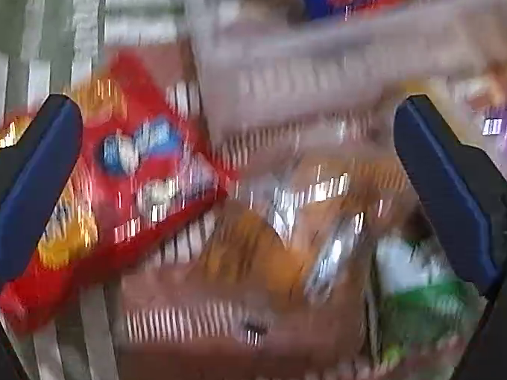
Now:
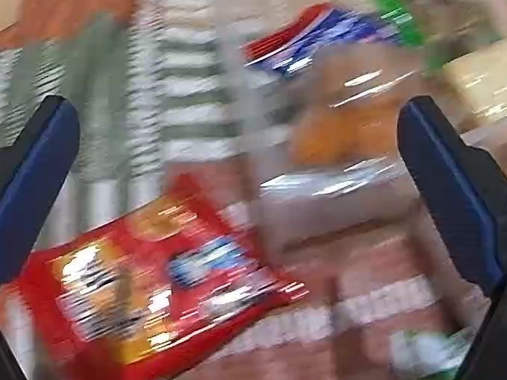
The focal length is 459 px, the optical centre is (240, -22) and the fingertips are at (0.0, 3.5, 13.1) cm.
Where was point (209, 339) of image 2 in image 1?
[145, 239]
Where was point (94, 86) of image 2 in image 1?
out of view
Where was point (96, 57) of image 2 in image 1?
out of view
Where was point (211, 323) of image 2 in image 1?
[147, 221]
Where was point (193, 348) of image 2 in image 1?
[128, 248]
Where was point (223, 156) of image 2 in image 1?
[167, 37]
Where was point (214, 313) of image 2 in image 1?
[150, 209]
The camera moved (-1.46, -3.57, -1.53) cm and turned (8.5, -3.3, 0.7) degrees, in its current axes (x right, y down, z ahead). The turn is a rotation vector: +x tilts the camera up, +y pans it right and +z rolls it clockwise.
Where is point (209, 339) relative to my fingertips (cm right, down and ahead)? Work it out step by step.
Match in image 1: (145, 239)
Lens distortion: too large to triangulate
Depth ~ 15.7 cm
Right of the camera ~ -1.4 cm
Down from the camera ~ 16.1 cm
Offset = (right, down, depth) - fingertips = (-1.4, 16.1, 15.7) - (0.0, 3.5, 13.1) = (-1.4, 12.6, 2.6) cm
Would closing now pinch that exact spot? no
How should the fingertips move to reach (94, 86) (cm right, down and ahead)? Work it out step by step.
Match in image 1: out of view, so can't triangulate
Depth ~ 28.3 cm
Right of the camera ~ -9.6 cm
Down from the camera ~ 7.0 cm
Offset = (right, down, depth) - fingertips = (-9.6, 7.0, 28.3) - (0.0, 3.5, 13.1) = (-9.6, 3.5, 15.2) cm
Would closing now pinch that exact spot? no
